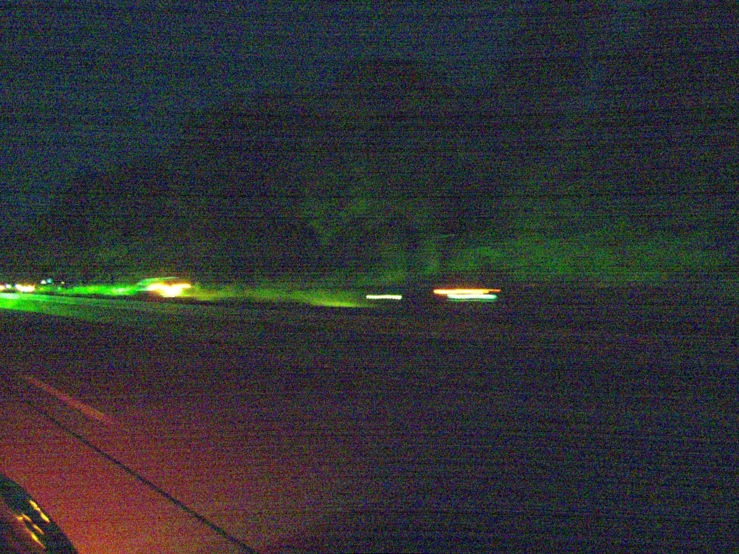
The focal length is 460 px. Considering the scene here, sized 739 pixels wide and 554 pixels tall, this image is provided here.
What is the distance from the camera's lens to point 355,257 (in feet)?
146

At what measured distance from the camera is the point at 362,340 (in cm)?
863

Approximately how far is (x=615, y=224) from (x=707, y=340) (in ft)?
69.0

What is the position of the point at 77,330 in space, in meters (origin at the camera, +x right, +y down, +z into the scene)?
(-9.20, 1.65, 15.00)

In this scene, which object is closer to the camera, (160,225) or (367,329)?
(367,329)

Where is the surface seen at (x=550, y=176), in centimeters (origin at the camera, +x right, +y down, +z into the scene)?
(976, -526, 2438)

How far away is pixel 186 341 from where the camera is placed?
1171cm

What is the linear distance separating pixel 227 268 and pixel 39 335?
3839 cm

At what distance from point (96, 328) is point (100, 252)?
4853 centimetres

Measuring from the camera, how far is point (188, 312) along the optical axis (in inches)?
520

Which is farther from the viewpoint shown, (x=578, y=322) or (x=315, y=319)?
(x=315, y=319)

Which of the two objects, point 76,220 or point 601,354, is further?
point 76,220

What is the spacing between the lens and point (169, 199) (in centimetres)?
5240

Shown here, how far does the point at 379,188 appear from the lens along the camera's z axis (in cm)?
2637

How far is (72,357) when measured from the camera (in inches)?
370

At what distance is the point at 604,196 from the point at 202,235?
34133 millimetres

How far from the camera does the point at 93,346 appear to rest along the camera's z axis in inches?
439

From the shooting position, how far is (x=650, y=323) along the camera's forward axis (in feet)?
18.1

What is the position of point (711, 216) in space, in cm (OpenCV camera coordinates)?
(1769, -303, 2301)

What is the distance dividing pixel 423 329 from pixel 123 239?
2359 inches

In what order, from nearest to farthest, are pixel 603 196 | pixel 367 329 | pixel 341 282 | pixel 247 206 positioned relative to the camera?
1. pixel 367 329
2. pixel 603 196
3. pixel 341 282
4. pixel 247 206

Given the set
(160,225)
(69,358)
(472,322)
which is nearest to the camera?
(472,322)

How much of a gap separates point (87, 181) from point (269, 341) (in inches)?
3031
